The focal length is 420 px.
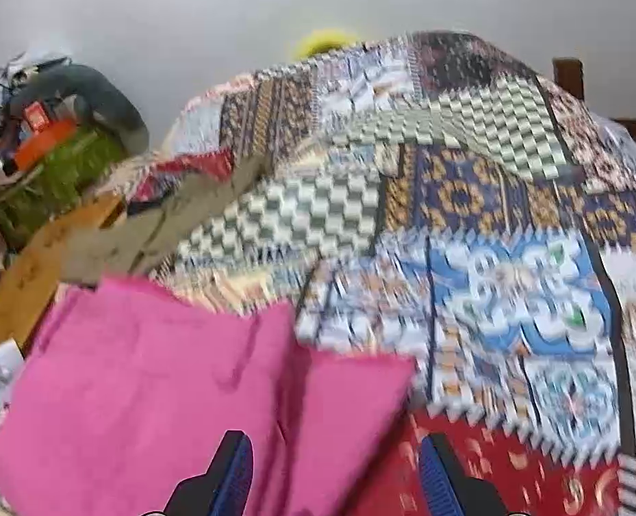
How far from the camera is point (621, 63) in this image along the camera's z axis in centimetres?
119.5

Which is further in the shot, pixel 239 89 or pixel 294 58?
pixel 294 58

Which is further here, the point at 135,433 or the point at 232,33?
the point at 232,33

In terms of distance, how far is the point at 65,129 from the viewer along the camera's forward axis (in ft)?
4.734

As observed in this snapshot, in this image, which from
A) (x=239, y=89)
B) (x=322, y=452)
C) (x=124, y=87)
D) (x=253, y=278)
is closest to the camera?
(x=322, y=452)

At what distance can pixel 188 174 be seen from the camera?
71.5cm

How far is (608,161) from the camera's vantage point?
0.366m

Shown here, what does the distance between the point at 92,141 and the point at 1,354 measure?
1.300m

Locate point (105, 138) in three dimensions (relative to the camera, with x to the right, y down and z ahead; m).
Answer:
(-0.910, -0.557, 1.637)

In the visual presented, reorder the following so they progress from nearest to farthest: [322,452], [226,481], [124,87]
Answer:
[226,481], [322,452], [124,87]

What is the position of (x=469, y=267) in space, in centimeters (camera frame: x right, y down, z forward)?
(11.0, 0.5, 29.8)

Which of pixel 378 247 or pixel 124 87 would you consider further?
pixel 124 87

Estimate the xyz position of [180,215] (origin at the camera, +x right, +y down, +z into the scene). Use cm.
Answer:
(-18.6, -6.3, 55.8)

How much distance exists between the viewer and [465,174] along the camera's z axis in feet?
1.272

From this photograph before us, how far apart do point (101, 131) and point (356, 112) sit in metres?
1.459

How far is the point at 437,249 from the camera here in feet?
1.090

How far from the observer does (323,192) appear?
386 millimetres

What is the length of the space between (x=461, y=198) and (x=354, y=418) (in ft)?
0.878

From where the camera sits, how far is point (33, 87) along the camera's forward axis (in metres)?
1.364

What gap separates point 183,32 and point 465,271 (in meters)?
1.580

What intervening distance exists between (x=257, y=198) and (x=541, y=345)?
0.274 meters

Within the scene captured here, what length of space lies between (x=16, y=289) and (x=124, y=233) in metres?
0.378

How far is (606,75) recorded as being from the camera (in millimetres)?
1248
